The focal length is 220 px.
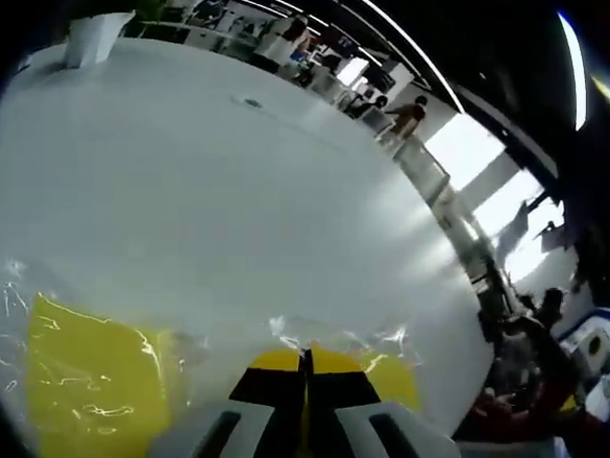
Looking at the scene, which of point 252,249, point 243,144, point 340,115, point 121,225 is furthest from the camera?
point 340,115

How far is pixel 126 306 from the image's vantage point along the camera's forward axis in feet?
0.287

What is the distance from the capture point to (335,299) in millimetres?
183

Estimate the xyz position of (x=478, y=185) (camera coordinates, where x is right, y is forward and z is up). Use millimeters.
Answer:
(3579, 3494, 991)

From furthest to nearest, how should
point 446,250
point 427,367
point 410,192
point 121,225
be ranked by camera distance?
point 410,192 > point 446,250 > point 427,367 > point 121,225

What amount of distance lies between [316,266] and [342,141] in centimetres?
44.8

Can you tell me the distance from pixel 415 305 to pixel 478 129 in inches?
219.09

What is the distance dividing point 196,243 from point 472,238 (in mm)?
2109

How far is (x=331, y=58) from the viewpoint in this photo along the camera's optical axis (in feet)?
6.983

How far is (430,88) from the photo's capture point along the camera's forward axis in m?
4.450

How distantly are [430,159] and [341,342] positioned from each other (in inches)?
56.38

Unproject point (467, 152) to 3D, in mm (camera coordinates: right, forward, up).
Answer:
(3605, 3741, 1784)

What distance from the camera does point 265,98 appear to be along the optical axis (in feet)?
1.464

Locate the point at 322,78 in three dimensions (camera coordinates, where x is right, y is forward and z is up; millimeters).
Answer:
(190, 2035, 1673)

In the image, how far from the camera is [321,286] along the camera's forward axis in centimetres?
18.4

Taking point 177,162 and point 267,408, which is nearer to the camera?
point 267,408

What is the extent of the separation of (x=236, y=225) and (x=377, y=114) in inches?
114.92

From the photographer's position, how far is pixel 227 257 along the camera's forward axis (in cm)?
15.0

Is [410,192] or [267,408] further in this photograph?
[410,192]

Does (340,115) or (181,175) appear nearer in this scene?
(181,175)

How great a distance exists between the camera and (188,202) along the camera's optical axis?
157mm

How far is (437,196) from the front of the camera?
4.268ft

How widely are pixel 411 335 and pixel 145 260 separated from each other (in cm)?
26.5
